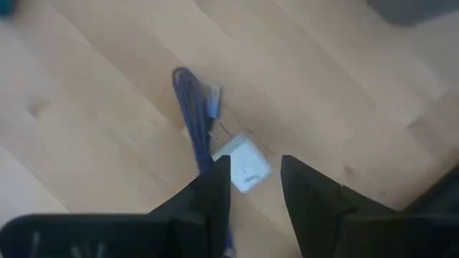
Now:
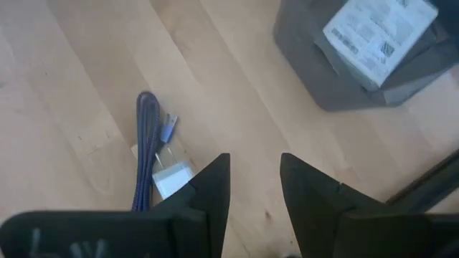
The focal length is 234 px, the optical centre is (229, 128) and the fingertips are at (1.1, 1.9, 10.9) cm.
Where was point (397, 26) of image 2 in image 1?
out of view
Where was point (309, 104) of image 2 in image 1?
[377, 22]
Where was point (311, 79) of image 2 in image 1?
out of view
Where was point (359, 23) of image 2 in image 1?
out of view
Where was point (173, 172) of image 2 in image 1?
[234, 147]
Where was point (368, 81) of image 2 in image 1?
out of view
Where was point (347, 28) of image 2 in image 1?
out of view
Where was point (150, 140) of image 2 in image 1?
[198, 119]
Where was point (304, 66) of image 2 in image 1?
out of view
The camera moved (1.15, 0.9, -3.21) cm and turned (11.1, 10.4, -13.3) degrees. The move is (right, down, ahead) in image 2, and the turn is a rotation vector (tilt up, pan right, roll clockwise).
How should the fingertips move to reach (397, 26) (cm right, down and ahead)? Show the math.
Match in image 1: out of view, so can't triangulate
Depth by eye ≈ 25.8 cm
Right of the camera ≈ 18.9 cm
Down from the camera ≈ -11.5 cm
From the fingertips = (right, down, depth) - fingertips = (18.9, -11.5, 25.8) - (1.1, 1.9, 10.9) = (17.8, -13.4, 14.9) cm
Between the fingers? no
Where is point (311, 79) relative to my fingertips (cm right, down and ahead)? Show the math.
Match in image 1: out of view, so can't triangulate
Depth by eye ≈ 24.9 cm
Right of the camera = (x - centre x) × depth / focal length = (311 - 229) × 24.9 / 234 = 8.7 cm
Down from the camera = (y - centre y) × depth / focal length = (79 - 128) × 24.9 / 234 = -5.2 cm
From the fingertips = (right, down, depth) - fingertips = (8.7, -5.2, 24.9) - (1.1, 1.9, 10.9) = (7.6, -7.1, 14.0) cm
Between the fingers? no
